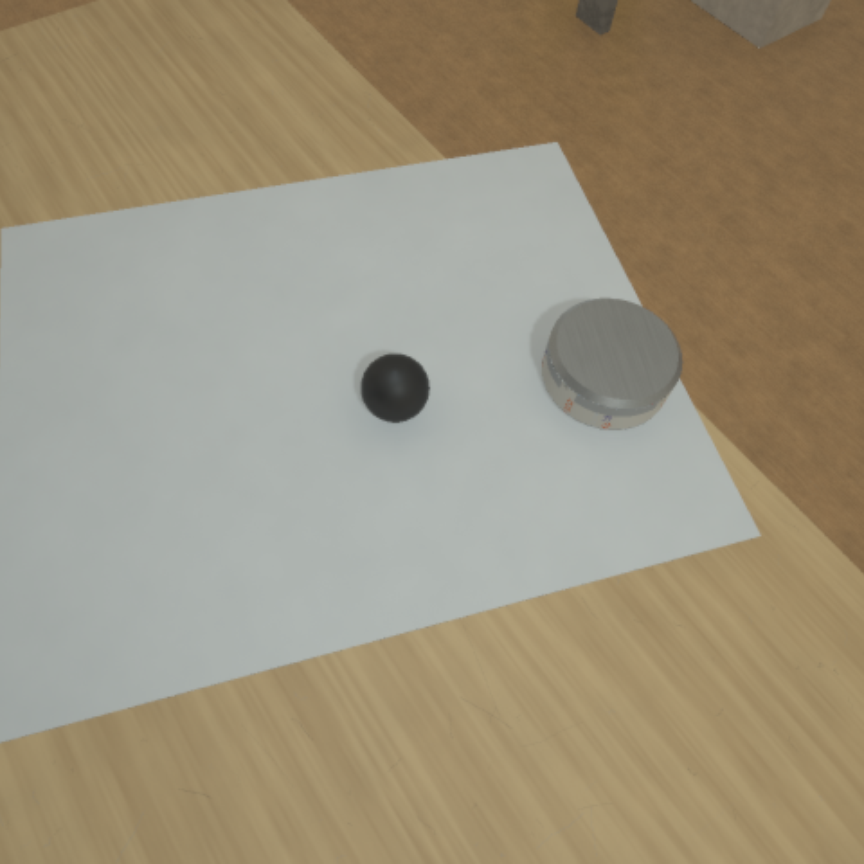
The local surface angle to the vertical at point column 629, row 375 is 90°.
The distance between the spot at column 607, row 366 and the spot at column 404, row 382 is 12.7 cm.
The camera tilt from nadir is 28°.
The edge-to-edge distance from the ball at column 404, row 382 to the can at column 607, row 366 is 7.7 cm.
